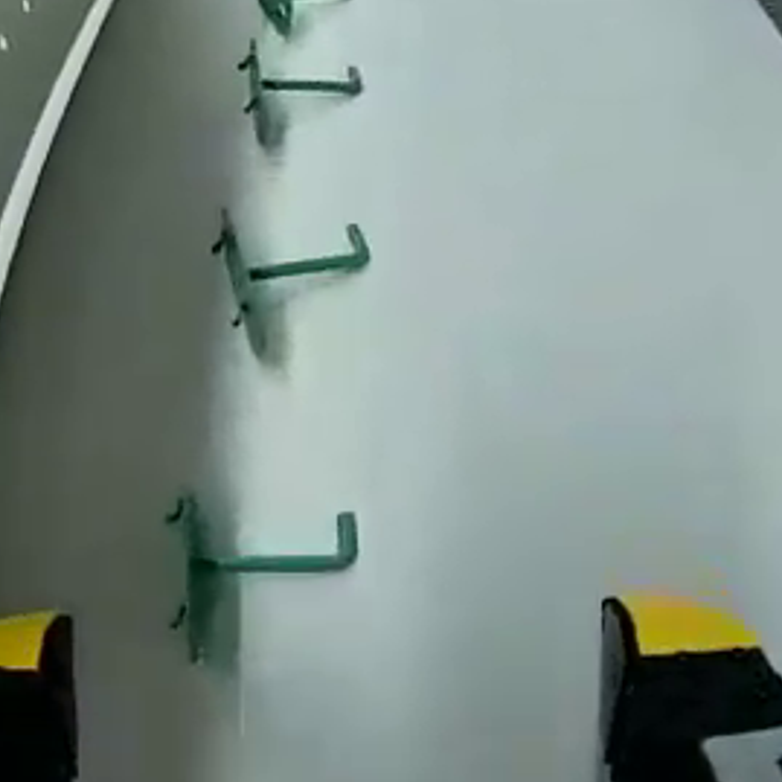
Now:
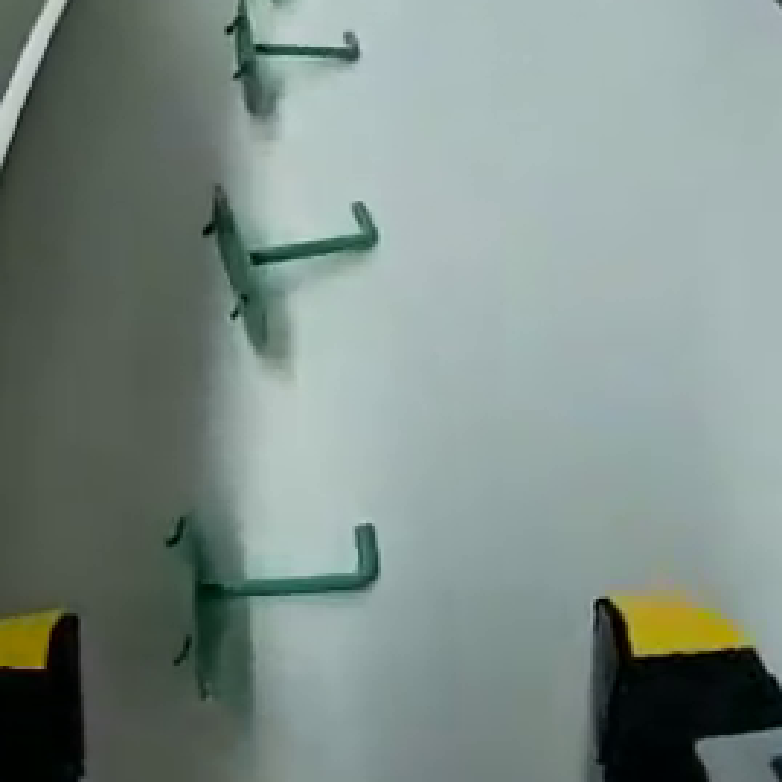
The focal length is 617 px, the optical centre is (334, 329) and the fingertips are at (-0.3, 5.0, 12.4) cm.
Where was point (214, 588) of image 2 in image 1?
[208, 563]
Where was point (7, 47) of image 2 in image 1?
[41, 80]
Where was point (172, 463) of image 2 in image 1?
[177, 454]
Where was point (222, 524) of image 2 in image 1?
[219, 508]
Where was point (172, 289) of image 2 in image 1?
[183, 302]
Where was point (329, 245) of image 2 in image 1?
[324, 263]
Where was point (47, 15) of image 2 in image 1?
[78, 51]
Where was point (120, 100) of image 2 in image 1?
[143, 130]
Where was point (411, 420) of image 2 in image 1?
[396, 419]
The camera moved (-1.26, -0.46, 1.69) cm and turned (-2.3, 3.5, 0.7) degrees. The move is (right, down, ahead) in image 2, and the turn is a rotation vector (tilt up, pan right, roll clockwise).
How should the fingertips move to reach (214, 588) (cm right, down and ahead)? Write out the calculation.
Match in image 1: (208, 563)
Lens distortion: significant, but it mostly cancels in the depth
Without the rotation = (208, 563) rotated by (2.3, -3.5, -0.7) degrees = (173, 540)
Parallax in y = 540 - 588 = -48 px
Pixels from centre = 540 - 329 = 211 px
Depth = (focal length * move down - pixels from centre * move ahead) / parallax = (617 * (-0.46) - 211 * 1.69) / (-48) = (-283.82 - 356.59) / (-48) = -640.41 / (-48) = 13.3 cm
Right of the camera ≈ -2.8 cm
Down from the camera ≈ 6.1 cm
Offset = (right, down, depth) - fingertips = (-2.8, 6.1, 13.3) - (-0.3, 5.0, 12.4) = (-2.5, 1.1, 0.9) cm
Would closing now pinch that exact spot? maybe
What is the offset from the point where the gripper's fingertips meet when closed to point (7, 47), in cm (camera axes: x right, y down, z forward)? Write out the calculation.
Match in image 1: (41, 80)
Lens distortion: too large to triangulate
Estimated depth ≈ 19.1 cm
Right of the camera ≈ -12.3 cm
Down from the camera ≈ -10.6 cm
Offset = (right, down, depth) - fingertips = (-12.3, -10.6, 19.1) - (-0.3, 5.0, 12.4) = (-12.0, -15.6, 6.7) cm
Would closing now pinch that exact spot? no
